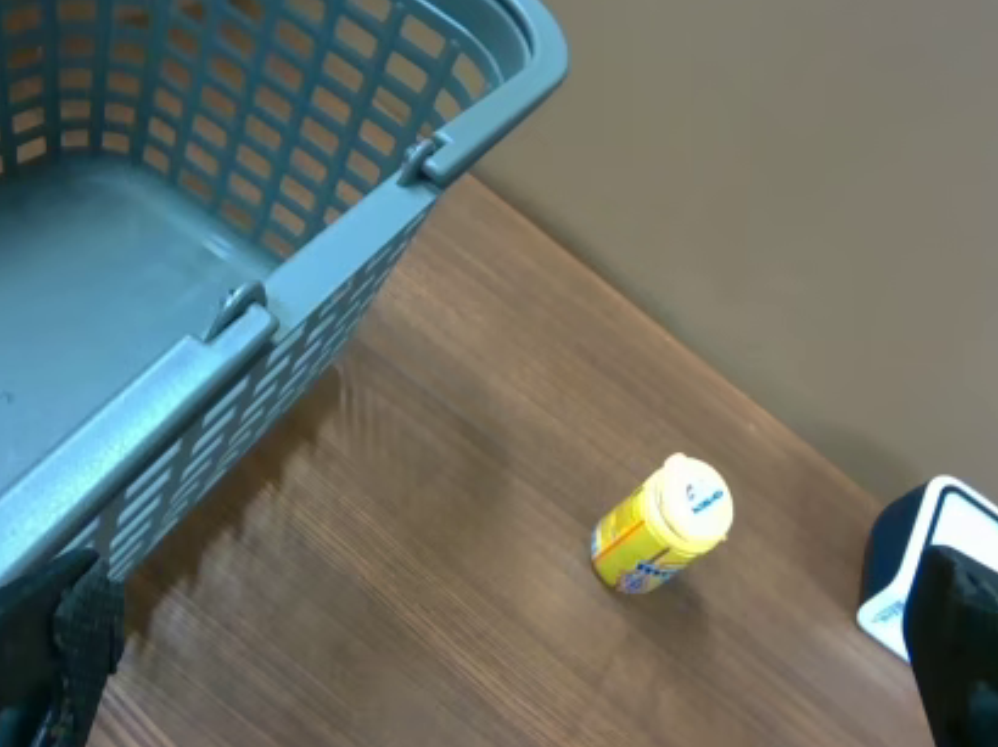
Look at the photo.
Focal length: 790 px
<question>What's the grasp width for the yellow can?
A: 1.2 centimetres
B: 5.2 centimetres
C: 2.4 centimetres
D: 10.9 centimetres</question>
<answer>B</answer>
